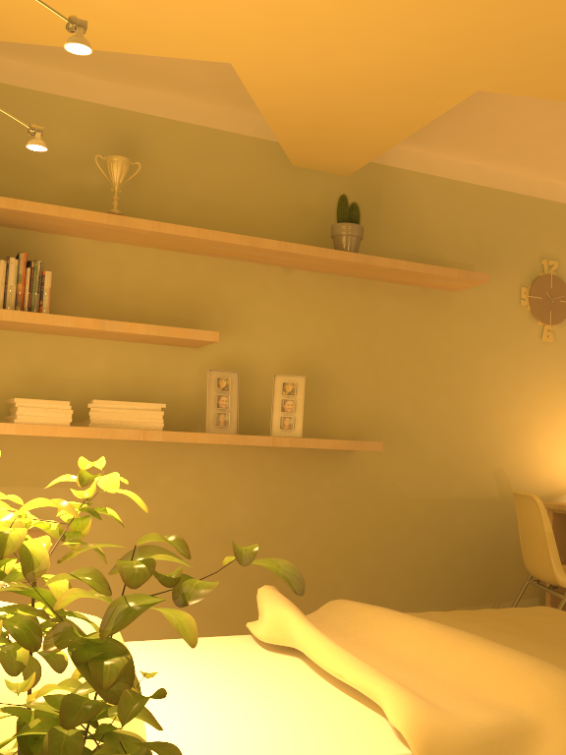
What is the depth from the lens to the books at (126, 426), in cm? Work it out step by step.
Edges: (89, 422), (163, 426)
True size across the view ≈ 28.8 cm
Size in the image = √((163 - 89)² + (426 - 422)²) = 74 px
Focal length ≈ 870 px
Distance from the camera = focal length × true size / size in the image = 870 × 28.8 / 74 = 338.6 cm
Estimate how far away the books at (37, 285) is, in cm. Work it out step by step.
Edges: (39, 260), (34, 311)
True size across the view ≈ 19.4 cm
Size in the image = √((39 - 34)² + (311 - 260)²) = 51 px
Distance from the camera = focal length × true size / size in the image = 870 × 19.4 / 51 = 330.9 cm
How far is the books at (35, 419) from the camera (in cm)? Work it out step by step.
Edges: (6, 420), (71, 418)
True size across the view ≈ 24.2 cm
Size in the image = √((71 - 6)² + (420 - 418)²) = 65 px
Distance from the camera = focal length × true size / size in the image = 870 × 24.2 / 65 = 323.9 cm
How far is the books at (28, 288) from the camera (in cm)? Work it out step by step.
Edges: (31, 260), (26, 311)
True size across the view ≈ 19.1 cm
Size in the image = √((31 - 26)² + (311 - 260)²) = 51 px
Distance from the camera = focal length × true size / size in the image = 870 × 19.1 / 51 = 325.8 cm
